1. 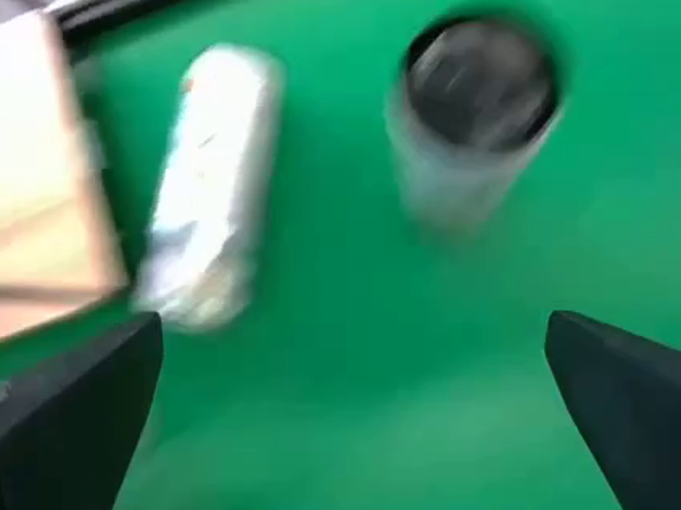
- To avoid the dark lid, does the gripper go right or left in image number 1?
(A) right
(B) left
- (B) left
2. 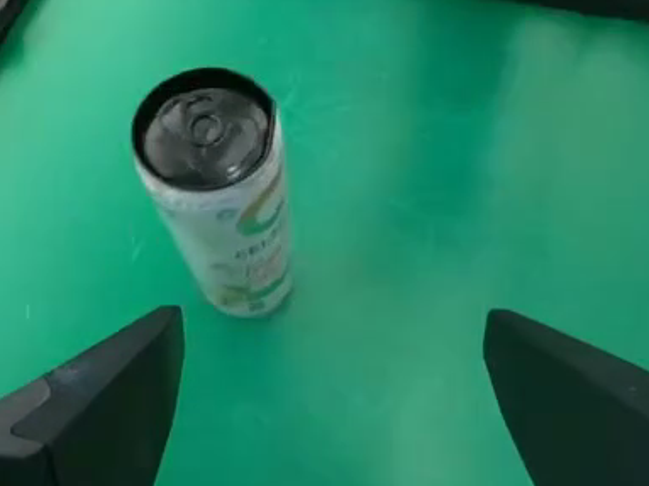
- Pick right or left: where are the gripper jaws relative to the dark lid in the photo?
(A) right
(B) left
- (A) right
